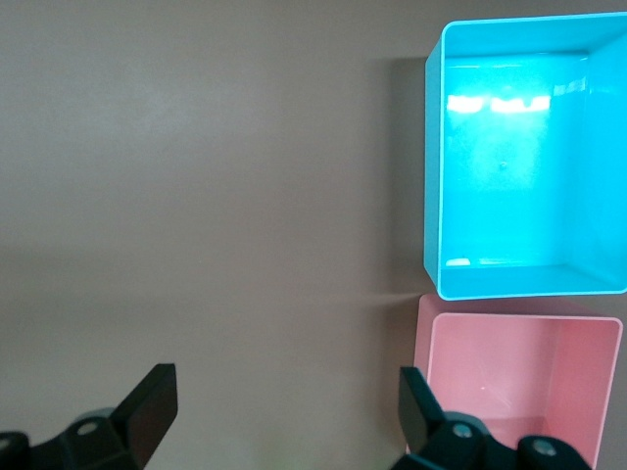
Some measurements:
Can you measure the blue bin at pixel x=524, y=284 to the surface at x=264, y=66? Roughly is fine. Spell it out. forty-six centimetres
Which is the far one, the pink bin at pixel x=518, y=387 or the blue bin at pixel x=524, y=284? the pink bin
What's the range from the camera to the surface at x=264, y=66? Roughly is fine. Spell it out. fifty-two centimetres
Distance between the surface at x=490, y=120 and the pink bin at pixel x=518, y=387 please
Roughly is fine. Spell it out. forty-three centimetres
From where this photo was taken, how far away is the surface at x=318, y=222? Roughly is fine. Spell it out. fifty-seven centimetres
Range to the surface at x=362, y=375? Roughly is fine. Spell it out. sixty-two centimetres
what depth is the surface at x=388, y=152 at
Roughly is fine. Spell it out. fifty-five centimetres
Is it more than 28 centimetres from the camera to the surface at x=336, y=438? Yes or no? yes
